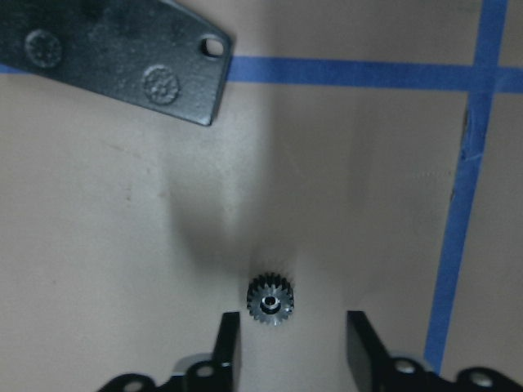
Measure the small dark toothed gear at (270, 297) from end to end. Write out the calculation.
Physical span ≈ 2.2 cm
Endpoints: (270, 273), (270, 323)
Span in pixels = 323 - 273 = 50 px
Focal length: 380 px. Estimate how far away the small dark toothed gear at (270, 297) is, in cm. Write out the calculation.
Depth = focal length × physical span / span in pixels = 380 × 2.2 / 50 = 16.7 cm
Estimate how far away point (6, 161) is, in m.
0.165
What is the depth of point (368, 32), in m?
0.150
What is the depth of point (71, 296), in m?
0.183
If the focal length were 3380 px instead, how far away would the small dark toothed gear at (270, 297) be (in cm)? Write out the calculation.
Depth = focal length × physical span / span in pixels = 3380 × 2.2 / 50 = 148.7 cm
